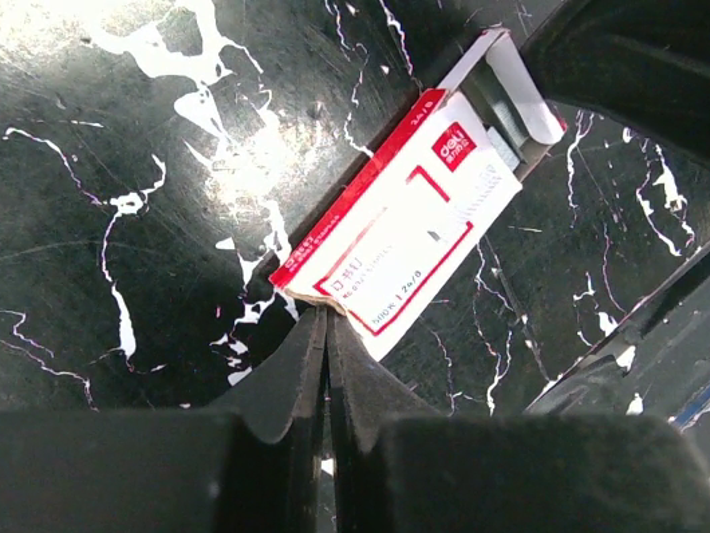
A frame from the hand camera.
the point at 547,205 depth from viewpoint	0.178 m.
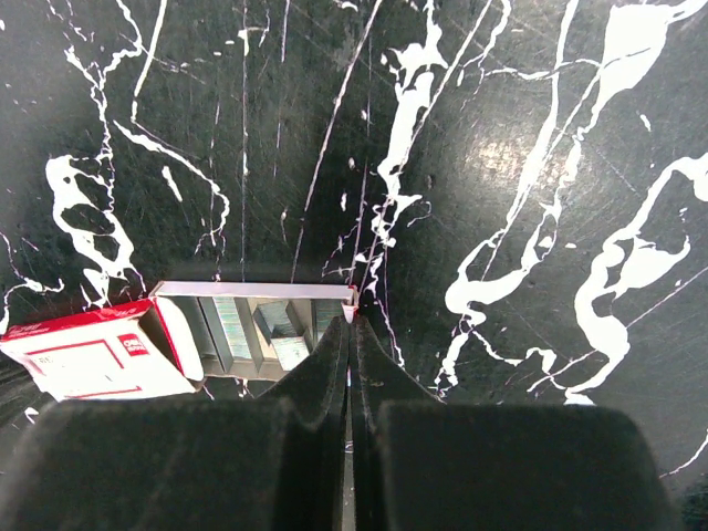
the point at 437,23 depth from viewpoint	0.099 m.
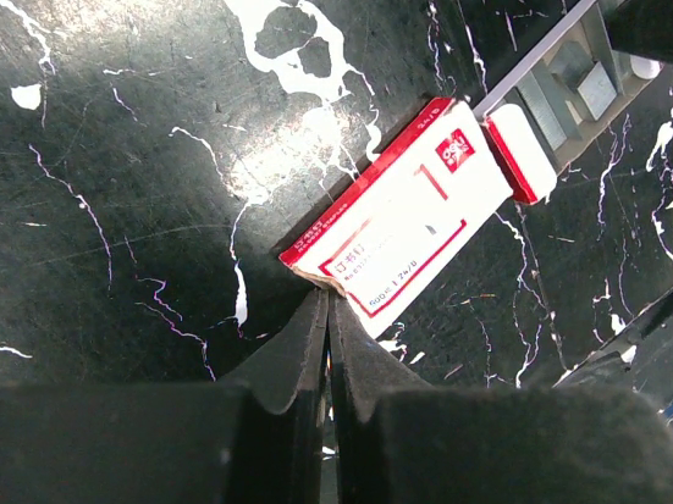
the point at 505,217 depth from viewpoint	0.172 m.
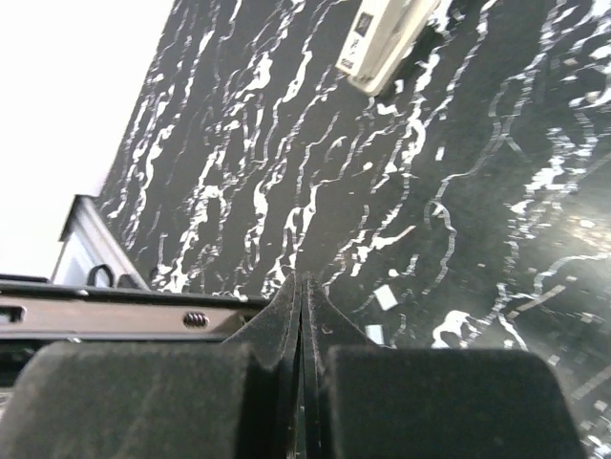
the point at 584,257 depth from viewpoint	0.218 m.
